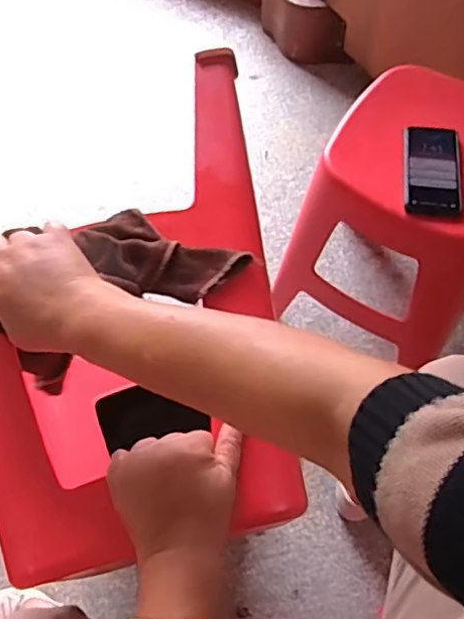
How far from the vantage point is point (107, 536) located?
1.611 ft

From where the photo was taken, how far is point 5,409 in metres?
0.51

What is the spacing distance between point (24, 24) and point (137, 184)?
0.75 m

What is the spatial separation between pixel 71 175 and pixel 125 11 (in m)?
0.65

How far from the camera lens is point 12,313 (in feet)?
1.48

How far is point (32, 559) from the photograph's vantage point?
1.615 feet

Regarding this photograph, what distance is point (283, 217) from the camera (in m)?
1.39

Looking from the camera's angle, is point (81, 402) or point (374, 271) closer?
point (81, 402)

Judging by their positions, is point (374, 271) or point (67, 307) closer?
point (67, 307)

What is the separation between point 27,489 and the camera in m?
0.49

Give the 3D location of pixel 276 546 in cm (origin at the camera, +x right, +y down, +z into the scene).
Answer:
(8.2, 43.4, 104.1)

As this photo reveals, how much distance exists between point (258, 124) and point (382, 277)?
1.817 ft

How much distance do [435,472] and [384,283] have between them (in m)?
1.08

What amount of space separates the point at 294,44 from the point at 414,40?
1.395 ft

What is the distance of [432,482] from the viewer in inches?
9.99

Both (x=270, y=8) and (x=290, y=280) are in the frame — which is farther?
(x=270, y=8)

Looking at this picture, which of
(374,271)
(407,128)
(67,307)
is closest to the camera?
(67,307)

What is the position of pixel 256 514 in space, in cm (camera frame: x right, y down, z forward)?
(2.2, 18.5, 51.6)

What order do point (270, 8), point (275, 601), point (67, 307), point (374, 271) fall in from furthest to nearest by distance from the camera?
point (270, 8)
point (374, 271)
point (275, 601)
point (67, 307)

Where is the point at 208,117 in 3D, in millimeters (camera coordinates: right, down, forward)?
(-24, -196, 595)

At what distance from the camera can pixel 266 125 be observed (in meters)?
1.54

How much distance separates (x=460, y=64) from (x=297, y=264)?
0.60 m

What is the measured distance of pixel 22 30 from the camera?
174.0 cm
